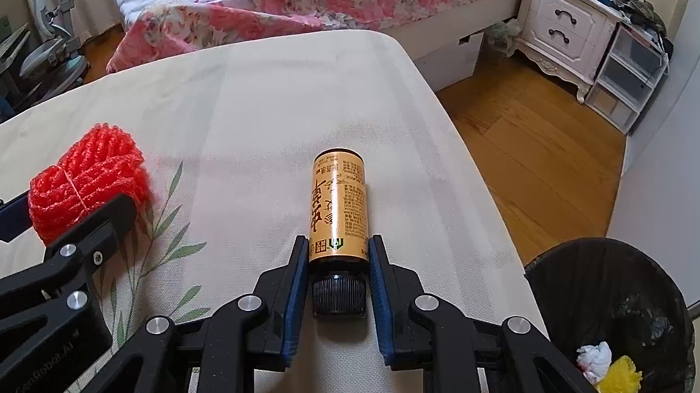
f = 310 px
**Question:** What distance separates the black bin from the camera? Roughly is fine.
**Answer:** 0.20 metres.

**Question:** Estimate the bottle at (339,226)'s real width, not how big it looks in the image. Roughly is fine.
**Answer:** 0.02 metres.

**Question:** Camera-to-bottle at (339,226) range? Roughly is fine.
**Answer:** 0.11 metres.

